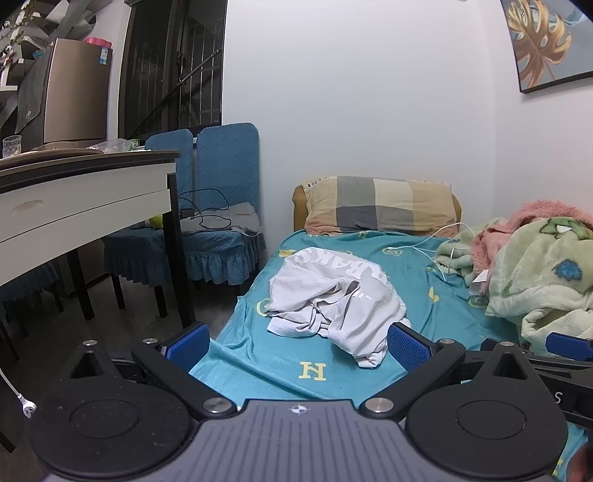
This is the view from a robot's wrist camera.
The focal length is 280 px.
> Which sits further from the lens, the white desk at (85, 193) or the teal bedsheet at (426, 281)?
The more distant is the teal bedsheet.
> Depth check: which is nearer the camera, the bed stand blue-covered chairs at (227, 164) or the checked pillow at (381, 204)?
The checked pillow, I think.
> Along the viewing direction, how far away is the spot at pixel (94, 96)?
Estimated at 1.27 metres.
